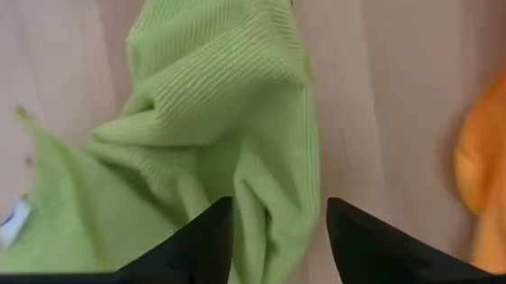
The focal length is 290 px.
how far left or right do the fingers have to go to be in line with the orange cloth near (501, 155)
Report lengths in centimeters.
Roughly 9.7 cm right for the orange cloth.
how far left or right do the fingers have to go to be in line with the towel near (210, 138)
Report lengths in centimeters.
Roughly 3.3 cm left for the towel near (210, 138).
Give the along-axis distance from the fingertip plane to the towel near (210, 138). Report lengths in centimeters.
It's 2.9 cm.
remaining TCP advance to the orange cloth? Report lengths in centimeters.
2.7 cm more.
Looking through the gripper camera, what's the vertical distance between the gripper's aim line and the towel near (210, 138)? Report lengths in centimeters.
Target offset 1.9 cm up.
